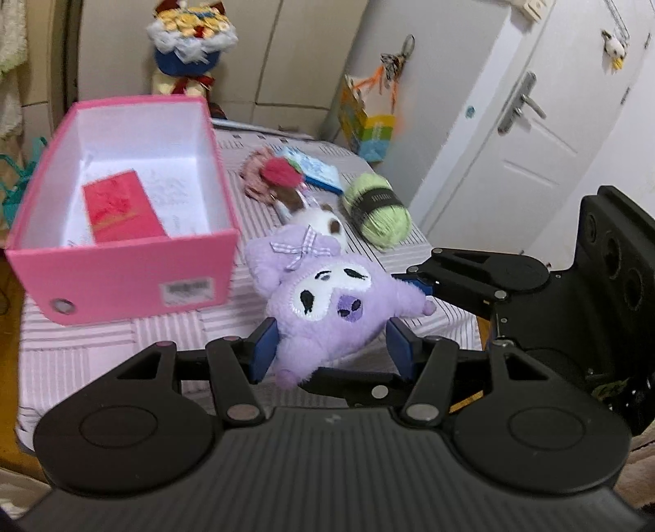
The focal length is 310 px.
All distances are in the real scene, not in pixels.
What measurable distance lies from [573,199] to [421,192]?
99.6cm

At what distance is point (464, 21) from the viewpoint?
61.9cm

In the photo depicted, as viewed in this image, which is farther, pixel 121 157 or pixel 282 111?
pixel 282 111

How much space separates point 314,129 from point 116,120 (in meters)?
1.096

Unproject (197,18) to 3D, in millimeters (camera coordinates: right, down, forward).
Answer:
(-359, -629, 581)

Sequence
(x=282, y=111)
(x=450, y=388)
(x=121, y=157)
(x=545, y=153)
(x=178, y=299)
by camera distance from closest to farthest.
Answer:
(x=450, y=388), (x=178, y=299), (x=121, y=157), (x=545, y=153), (x=282, y=111)

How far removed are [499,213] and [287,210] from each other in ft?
3.312

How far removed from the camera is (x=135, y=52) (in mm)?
697

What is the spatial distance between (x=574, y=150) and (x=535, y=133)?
0.369 metres

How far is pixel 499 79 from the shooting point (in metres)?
0.643

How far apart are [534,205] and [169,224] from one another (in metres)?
1.384

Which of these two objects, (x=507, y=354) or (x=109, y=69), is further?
(x=109, y=69)

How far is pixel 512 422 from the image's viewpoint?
0.048 m

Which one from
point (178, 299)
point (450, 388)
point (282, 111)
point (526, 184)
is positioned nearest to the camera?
point (450, 388)

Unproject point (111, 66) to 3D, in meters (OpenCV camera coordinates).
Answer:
(-0.743, -0.625, 0.682)

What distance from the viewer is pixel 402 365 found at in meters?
0.119

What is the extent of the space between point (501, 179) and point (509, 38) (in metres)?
0.522

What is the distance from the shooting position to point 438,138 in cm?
79.0

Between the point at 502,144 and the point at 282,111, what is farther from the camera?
the point at 282,111

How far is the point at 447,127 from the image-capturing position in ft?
2.475

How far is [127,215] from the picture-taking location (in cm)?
32.3

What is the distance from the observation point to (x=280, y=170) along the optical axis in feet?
1.364

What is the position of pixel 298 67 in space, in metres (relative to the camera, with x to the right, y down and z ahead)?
(-0.130, -0.734, 1.055)
